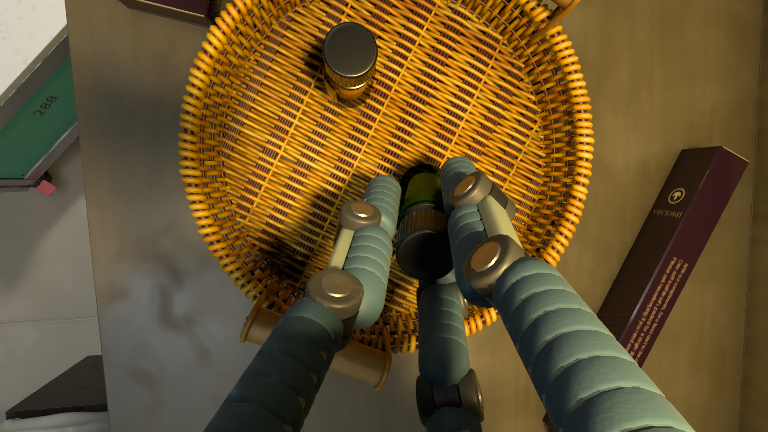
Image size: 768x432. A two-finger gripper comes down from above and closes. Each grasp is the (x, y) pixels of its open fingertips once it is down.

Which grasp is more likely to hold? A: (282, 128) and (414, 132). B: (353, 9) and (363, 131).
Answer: B

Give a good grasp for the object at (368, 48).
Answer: [[303, 69], [395, 76]]

